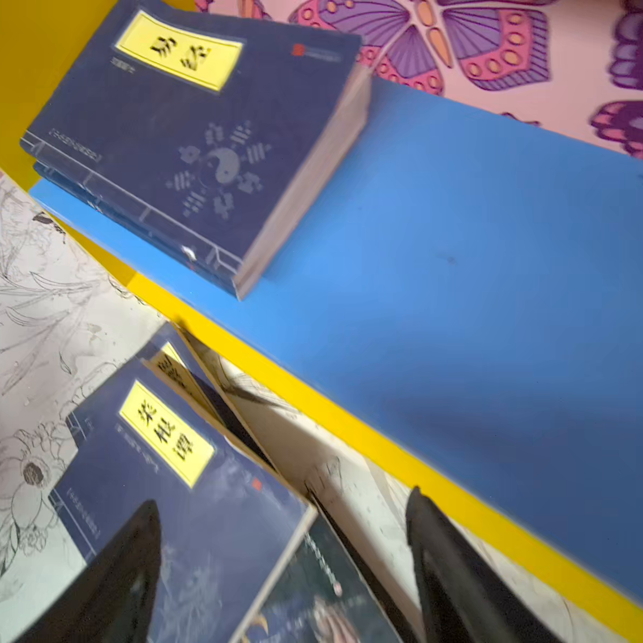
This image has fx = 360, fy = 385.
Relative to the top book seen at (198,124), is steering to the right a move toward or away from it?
away from
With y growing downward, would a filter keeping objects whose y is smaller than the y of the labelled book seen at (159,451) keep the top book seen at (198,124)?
yes
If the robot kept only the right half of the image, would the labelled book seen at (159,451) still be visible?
no
